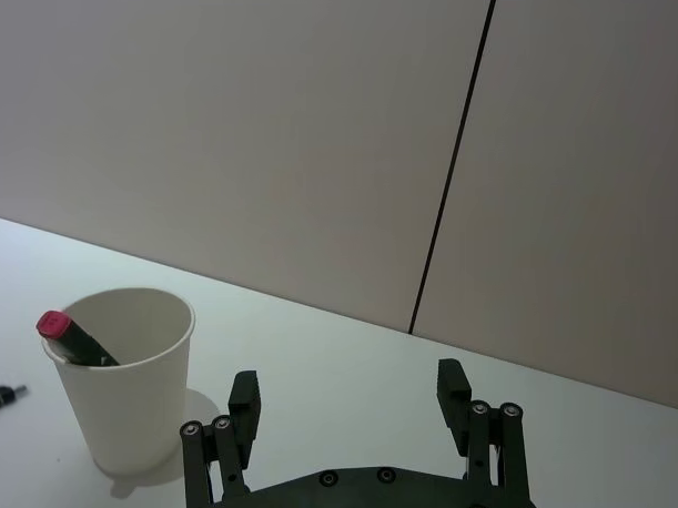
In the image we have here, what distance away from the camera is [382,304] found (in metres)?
0.586

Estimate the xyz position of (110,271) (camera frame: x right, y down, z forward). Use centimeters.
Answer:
(-30.7, 2.3, 58.6)

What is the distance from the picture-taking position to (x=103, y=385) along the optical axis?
0.309 m

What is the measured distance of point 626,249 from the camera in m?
0.478

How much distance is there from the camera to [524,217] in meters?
0.492

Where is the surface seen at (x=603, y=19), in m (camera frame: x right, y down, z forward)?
(0.244, -0.217, 0.395)

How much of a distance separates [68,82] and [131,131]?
3.95 inches

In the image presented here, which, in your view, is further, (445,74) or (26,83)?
(26,83)

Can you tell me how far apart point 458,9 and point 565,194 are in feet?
0.732

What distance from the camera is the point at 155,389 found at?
334 mm

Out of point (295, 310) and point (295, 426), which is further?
point (295, 310)

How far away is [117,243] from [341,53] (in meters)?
0.434

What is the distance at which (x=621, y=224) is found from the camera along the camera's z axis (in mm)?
468

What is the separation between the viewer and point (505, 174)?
0.476 m

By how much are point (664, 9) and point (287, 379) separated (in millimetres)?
510

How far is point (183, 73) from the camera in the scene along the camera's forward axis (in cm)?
51.6

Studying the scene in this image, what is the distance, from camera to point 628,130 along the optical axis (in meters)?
0.428

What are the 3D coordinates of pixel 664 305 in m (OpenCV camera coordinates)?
(0.375, 0.060, 0.495)

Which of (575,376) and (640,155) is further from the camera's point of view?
(575,376)

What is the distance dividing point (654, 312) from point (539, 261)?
14.5 cm

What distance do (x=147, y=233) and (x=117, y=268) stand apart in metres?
0.069
